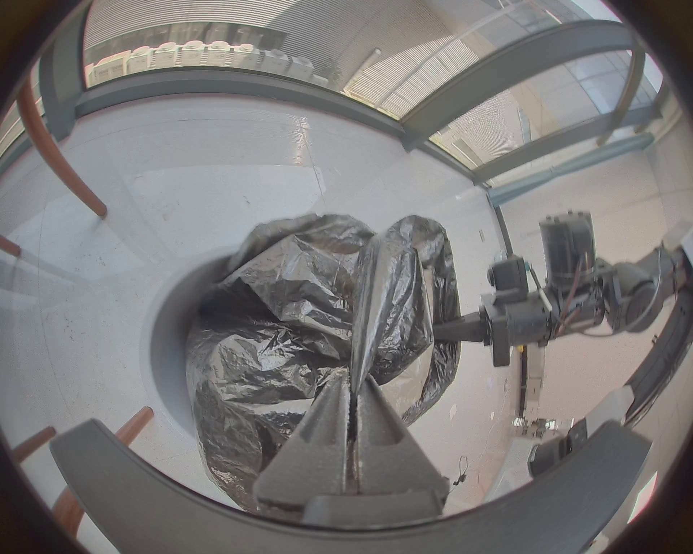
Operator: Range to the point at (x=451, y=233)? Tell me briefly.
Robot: The depth of the point at (x=451, y=233) is 103.8 centimeters.
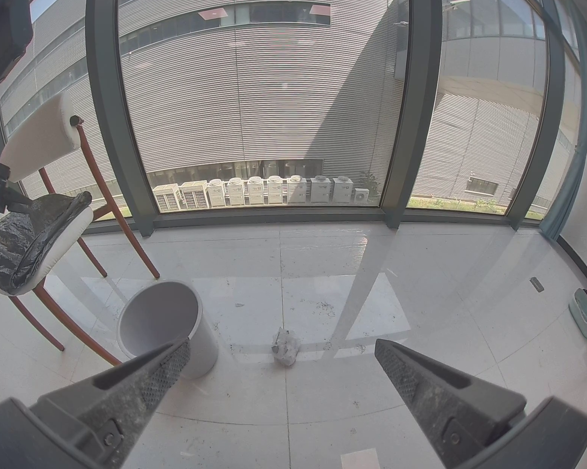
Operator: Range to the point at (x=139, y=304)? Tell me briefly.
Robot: The depth of the point at (x=139, y=304) is 41.2 centimeters.
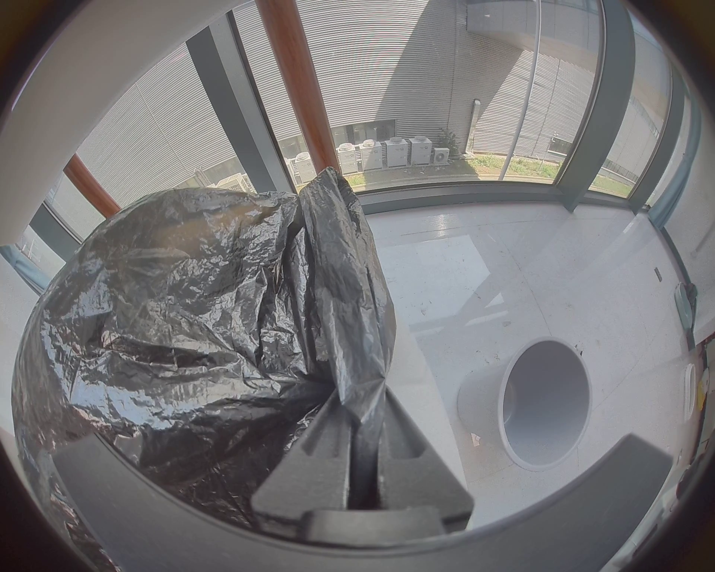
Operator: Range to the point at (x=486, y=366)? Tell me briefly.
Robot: The depth of the point at (x=486, y=366) is 45.6 centimeters.
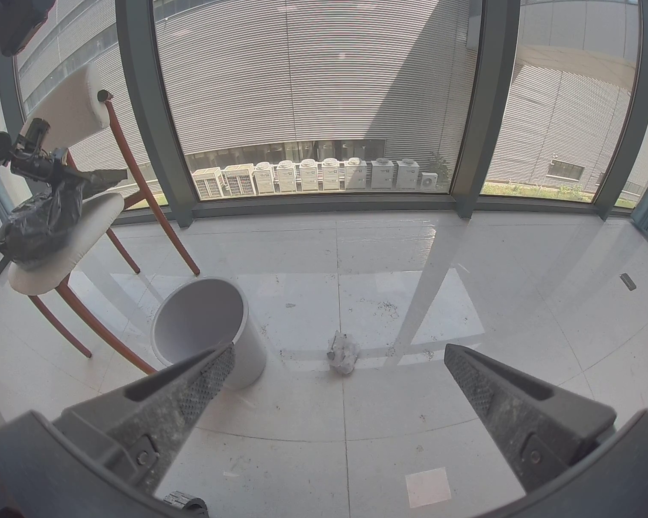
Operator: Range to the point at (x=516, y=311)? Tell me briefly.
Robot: The depth of the point at (x=516, y=311) is 59.6 centimeters.
